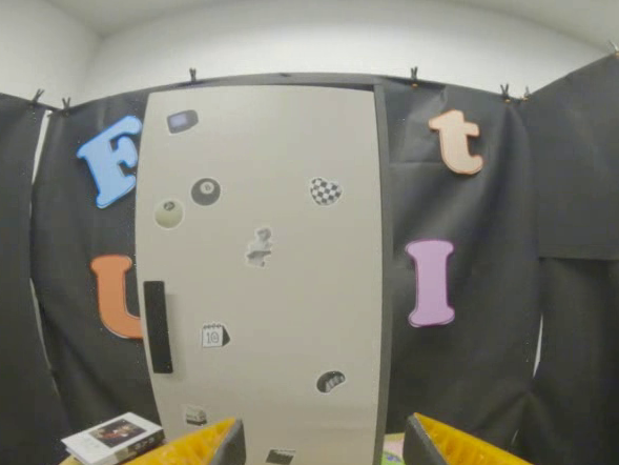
Q: How far apart, point to point, are the point at (494, 226) and the white box near (116, 440)? Answer in inches. Reply in plain English.
A: The distance is about 55.0 inches.
Q: Determine the additional camera distance of the point at (277, 71) over the point at (571, 213). Answer in inches. Reply in plain English.
A: By about 10.2 inches.
Q: camera distance: the point at (494, 226) less than the white box near (116, 440)? Answer yes or no.
A: no
Q: Am I right that the point at (460, 142) is closer to the camera than the point at (93, 371), or not? Answer yes or no.
A: no
Q: How much distance separates the camera from the point at (118, 373)? Answer in inches. Reply in plain English.
A: Roughly 36.3 inches.
Q: Quick check: how far is the point at (571, 213) from the point at (277, 71)? Answer in inches. Reply in plain English.
A: approx 47.2 inches
Q: distance camera the point at (432, 365)
Answer in inches. Reply in plain English.
A: Around 41.2 inches.
